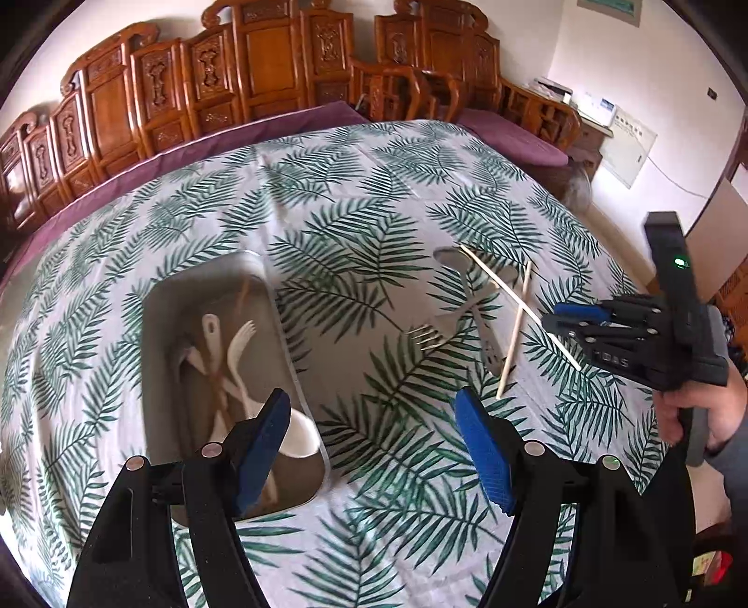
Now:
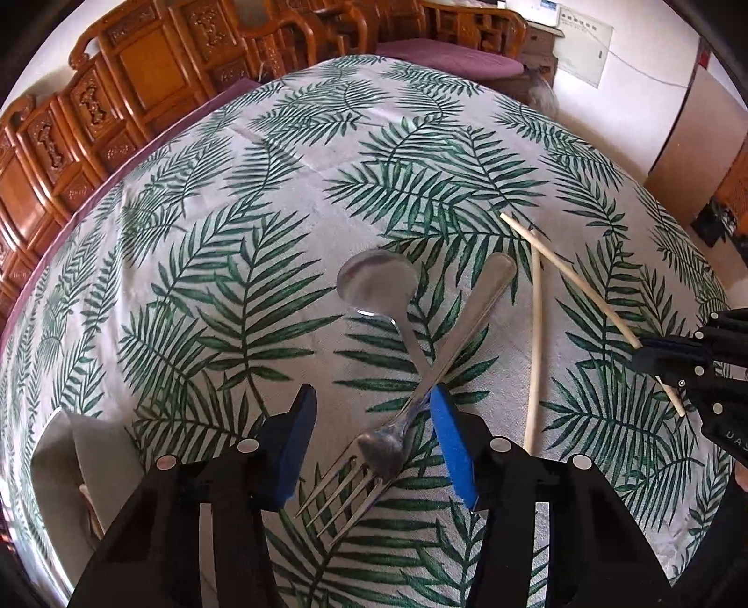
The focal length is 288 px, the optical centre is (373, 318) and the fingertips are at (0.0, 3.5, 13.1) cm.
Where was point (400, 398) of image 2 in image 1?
[456, 307]
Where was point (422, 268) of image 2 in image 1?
[473, 261]
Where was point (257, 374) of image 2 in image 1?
[385, 280]
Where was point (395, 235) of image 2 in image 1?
[461, 244]
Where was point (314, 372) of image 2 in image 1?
[417, 287]
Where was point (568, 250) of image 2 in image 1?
[547, 276]
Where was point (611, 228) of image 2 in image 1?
[579, 275]
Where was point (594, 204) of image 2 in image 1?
[573, 261]
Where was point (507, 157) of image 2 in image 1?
[527, 224]
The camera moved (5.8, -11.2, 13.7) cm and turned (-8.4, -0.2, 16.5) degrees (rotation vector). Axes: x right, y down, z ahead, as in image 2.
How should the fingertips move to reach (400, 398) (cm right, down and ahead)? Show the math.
Same point in image 1: (456, 307)
Lens distortion: small
With the camera's turn undone = (456, 307) rotated by (8.4, 0.2, -16.5) degrees = (446, 241)
Parallax in y = 241 - 398 = -157 px
Pixels from centre = 241 - 318 = -77 px
Depth = (focal length * move down - pixels from centre * move ahead) / parallax = (288 * (-11.2) - (-77) * 13.7) / (-157) = (-3225.6 - (-1054.9)) / (-157) = -2170.7 / (-157) = 13.8 cm
Right of the camera = (x - centre x) * depth / focal length = (400 - 373) * 13.8 / 288 = 1.3 cm
Down from the camera = (y - centre y) * depth / focal length = (398 - 318) * 13.8 / 288 = 3.8 cm
From the fingertips = (right, down, depth) - fingertips = (1.3, 3.8, 13.8) - (0.0, 3.5, 13.1) = (1.3, 0.3, 0.7) cm
Is that point where the fingertips would close? maybe
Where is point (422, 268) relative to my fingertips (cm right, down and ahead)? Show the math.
Same point in image 1: (473, 261)
Lens distortion: too large to triangulate
Estimated depth ≈ 16.2 cm
Right of the camera = (x - centre x) * depth / focal length = (422 - 373) * 16.2 / 288 = 2.8 cm
Down from the camera = (y - centre y) * depth / focal length = (268 - 318) * 16.2 / 288 = -2.8 cm
From the fingertips = (right, down, depth) - fingertips = (2.8, -2.8, 16.2) - (0.0, 3.5, 13.1) = (2.8, -6.3, 3.1) cm
Is that point where the fingertips would close? no
